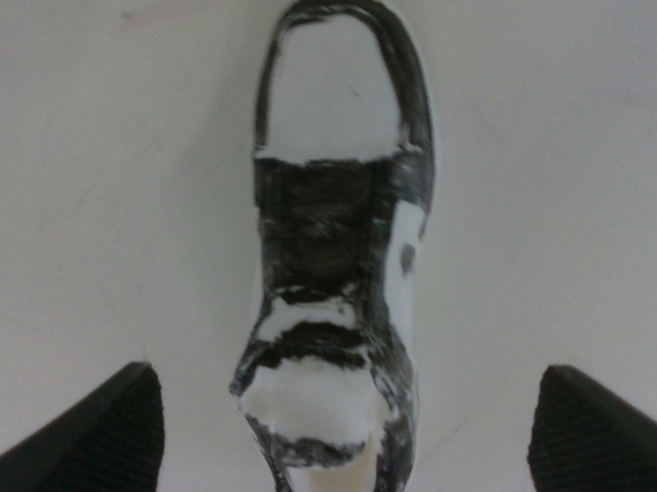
The z-distance from the camera to the spot at pixel (171,392) is 0.249 meters.
The z-distance from the camera to the spot at pixel (74,401) is 0.259 meters.
The z-distance from the camera to the spot at pixel (461,450) is 0.226 meters.
The z-distance from the camera to the spot at pixel (520,211) is 0.204 meters.
The z-distance from the camera to the spot at pixel (455,137) is 0.204 meters.
The z-distance from the camera to the spot at pixel (526,354) is 0.213 meters.
The spot at pixel (196,267) appears at a camera distance of 0.234 meters.
